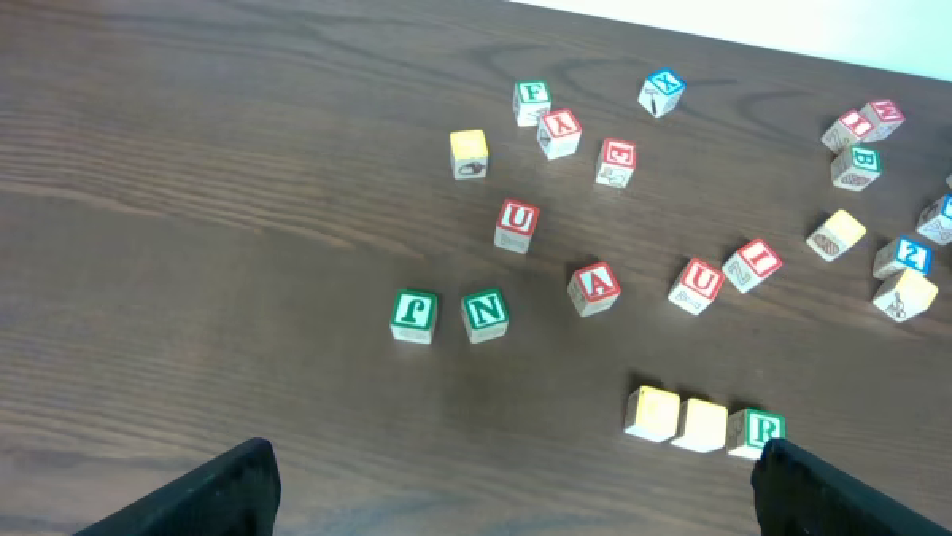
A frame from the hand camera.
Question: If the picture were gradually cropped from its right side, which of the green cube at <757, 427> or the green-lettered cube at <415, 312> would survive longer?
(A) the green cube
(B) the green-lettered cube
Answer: (B) the green-lettered cube

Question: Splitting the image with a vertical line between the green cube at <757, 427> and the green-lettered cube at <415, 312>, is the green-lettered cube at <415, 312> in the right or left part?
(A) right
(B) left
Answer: (B) left

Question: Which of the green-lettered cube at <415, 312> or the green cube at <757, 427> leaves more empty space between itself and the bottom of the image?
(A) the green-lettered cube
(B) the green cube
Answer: (A) the green-lettered cube

